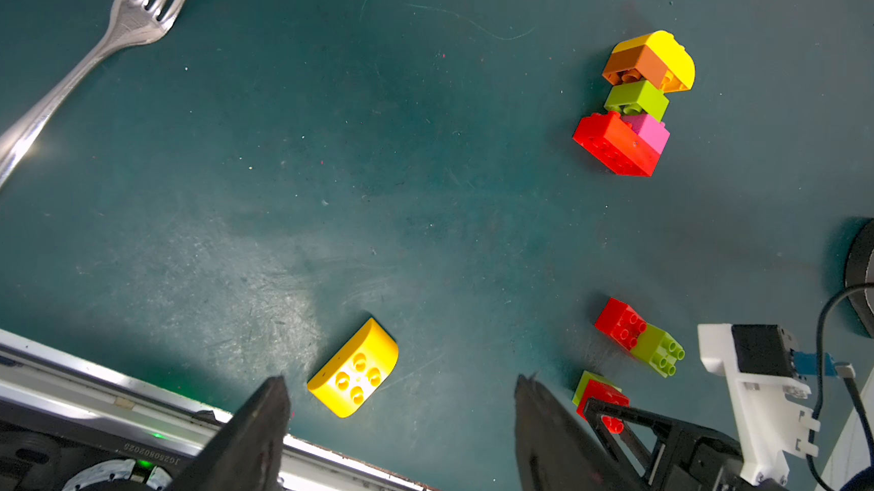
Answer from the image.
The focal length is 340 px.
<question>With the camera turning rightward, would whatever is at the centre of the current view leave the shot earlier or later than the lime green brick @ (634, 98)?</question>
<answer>earlier</answer>
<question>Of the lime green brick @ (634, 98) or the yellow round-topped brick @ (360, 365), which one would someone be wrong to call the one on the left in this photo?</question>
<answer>the lime green brick</answer>
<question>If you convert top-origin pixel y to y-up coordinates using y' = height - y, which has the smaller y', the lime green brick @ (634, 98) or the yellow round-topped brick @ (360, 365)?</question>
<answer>the yellow round-topped brick</answer>
